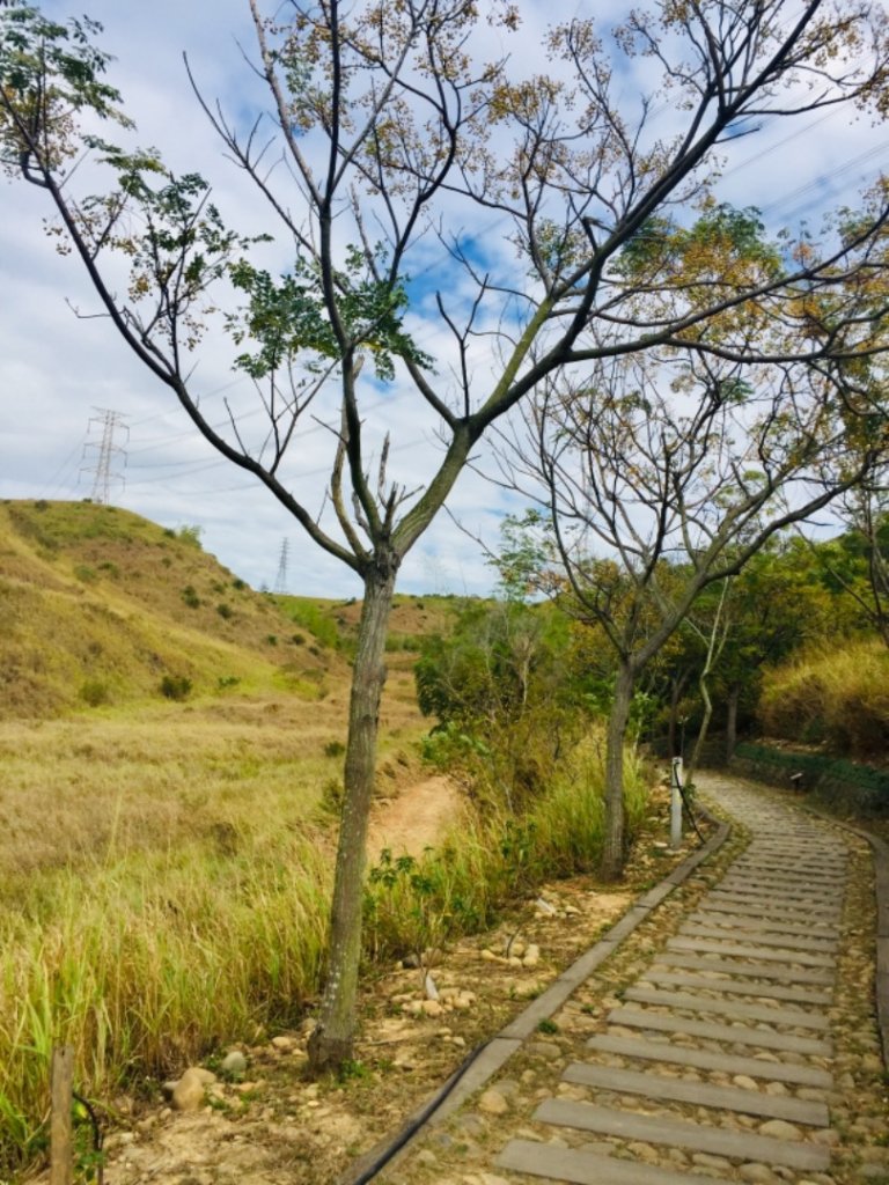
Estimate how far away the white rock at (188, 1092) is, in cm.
387.5
